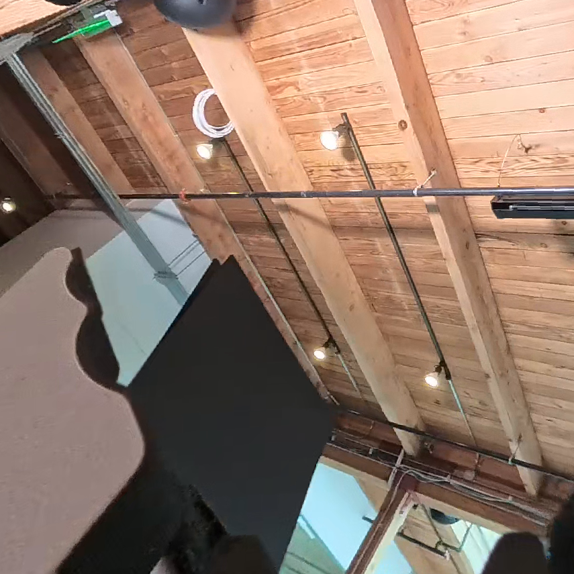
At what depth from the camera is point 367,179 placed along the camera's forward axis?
3.562m

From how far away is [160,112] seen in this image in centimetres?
452.8

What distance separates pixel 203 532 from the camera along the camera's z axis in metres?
0.207

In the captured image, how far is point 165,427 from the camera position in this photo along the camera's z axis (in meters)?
0.515

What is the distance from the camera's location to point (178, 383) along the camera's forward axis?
53.4cm

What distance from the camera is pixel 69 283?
11.1 cm

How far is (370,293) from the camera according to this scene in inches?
175.40
